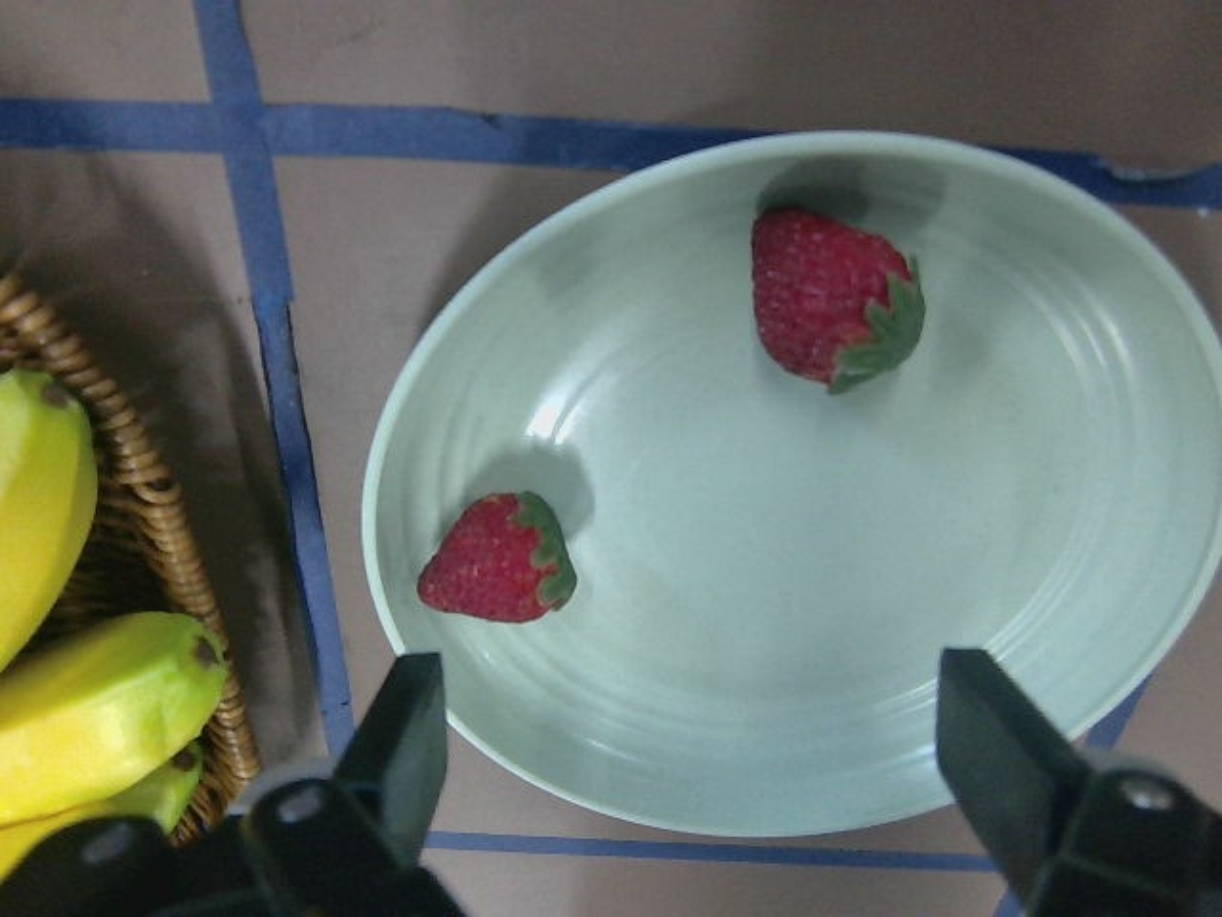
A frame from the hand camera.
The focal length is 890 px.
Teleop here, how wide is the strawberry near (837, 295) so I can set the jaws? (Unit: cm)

approx. 3.2 cm

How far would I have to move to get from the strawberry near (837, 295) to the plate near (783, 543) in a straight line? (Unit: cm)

approx. 8.0 cm

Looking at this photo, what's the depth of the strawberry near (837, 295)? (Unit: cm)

approx. 16.5 cm

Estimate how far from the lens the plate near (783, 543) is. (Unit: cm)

approx. 22.6 cm

